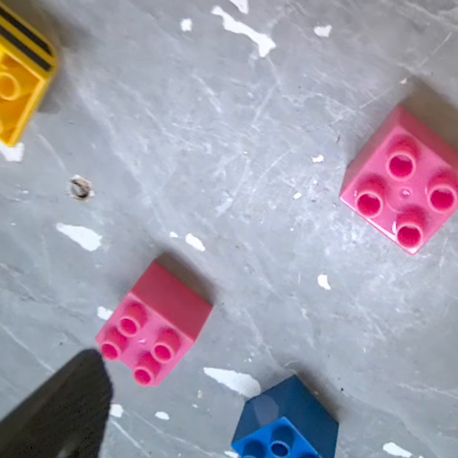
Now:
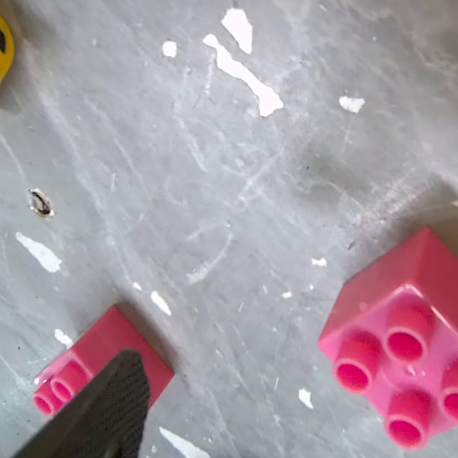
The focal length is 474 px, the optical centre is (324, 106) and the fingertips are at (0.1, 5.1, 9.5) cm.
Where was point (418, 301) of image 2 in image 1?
[405, 136]
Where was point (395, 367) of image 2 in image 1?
[395, 192]
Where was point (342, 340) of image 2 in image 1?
[358, 184]
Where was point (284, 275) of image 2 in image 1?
[293, 179]
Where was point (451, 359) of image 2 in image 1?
[431, 174]
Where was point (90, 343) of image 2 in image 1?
[131, 306]
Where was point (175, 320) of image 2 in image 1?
[209, 254]
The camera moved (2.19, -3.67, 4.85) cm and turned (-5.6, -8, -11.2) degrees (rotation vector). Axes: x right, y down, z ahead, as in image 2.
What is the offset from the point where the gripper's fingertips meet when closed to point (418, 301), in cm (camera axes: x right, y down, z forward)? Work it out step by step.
Same point in image 1: (405, 136)
Lens distortion: small
Corrected for the turn = (405, 136) rotated by (5.6, 8, 11.2) degrees = (471, 112)
Disparity in y = 112 − 301 = -189 px
Pixels from centre = 112 − 106 = 6 px
Depth = (focal length × move down − pixels from centre × move ahead) / disparity = (474 × (-3.67) − 6 × 4.85) / (-189) = (-1739.58 − 29.1) / (-189) = -1768.68 / (-189) = 9.4 cm
Right of the camera ≈ 1.8 cm
Down from the camera ≈ 3.6 cm
Offset = (right, down, depth) − fingertips = (1.8, 3.6, 9.4) − (0.1, 5.1, 9.5) = (1.7, -1.5, -0.1) cm
Would the fingertips close on that exact spot? maybe
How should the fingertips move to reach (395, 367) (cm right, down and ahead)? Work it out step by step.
Same point in image 1: (395, 192)
Lens distortion: small
Corrected for the turn = (395, 192) rotated by (5.6, 8, 11.2) degrees = (449, 166)
Disparity in y = 166 − 367 = -201 px
Pixels from centre = 166 − 106 = 60 px
Depth = (focal length × move down − pixels from centre × move ahead) / disparity = (474 × (-3.67) − 60 × 4.85) / (-201) = (-1739.58 − 291) / (-201) = -2030.58 / (-201) = 10.1 cm
Right of the camera ≈ 1.5 cm
Down from the camera ≈ 5.2 cm
Offset = (right, down, depth) − fingertips = (1.5, 5.2, 10.1) − (0.1, 5.1, 9.5) = (1.4, 0.1, 0.6) cm
Would the fingertips close on that exact spot? yes
